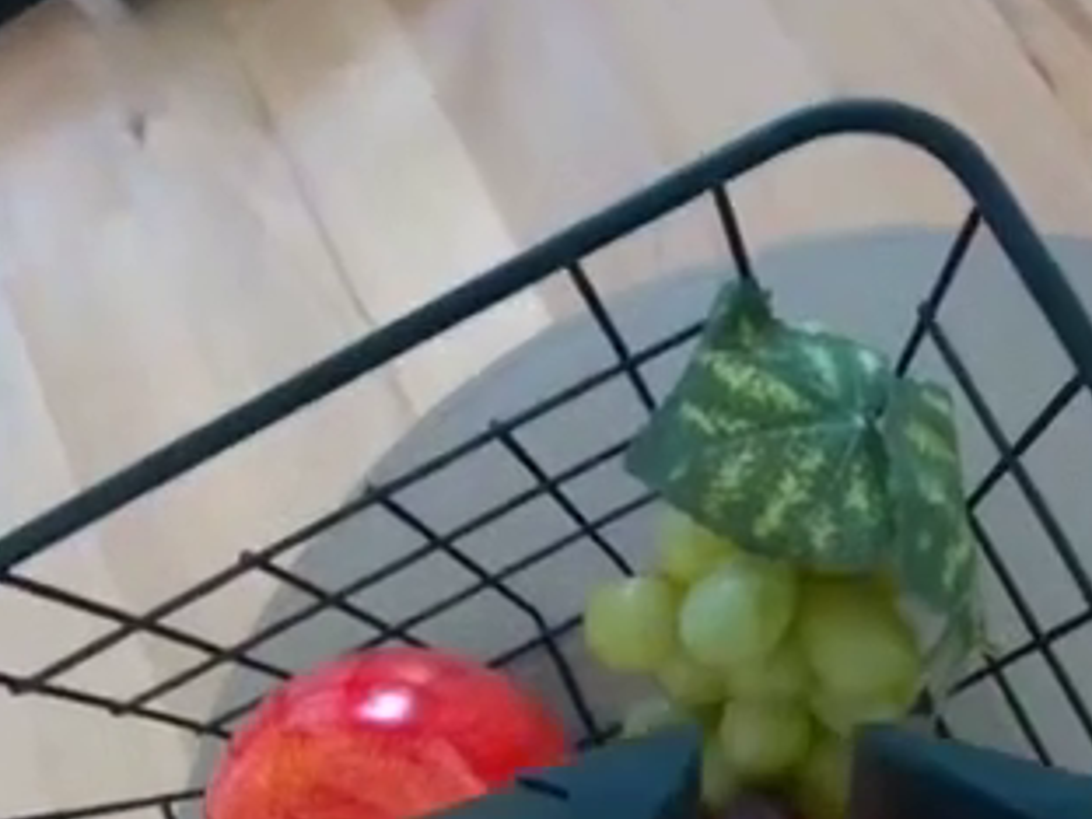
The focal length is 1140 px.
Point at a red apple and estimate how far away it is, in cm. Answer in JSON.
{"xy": [379, 750], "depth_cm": 22.0}
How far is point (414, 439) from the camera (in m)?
0.305
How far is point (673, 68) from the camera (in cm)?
31.1
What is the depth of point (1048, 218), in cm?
28.5
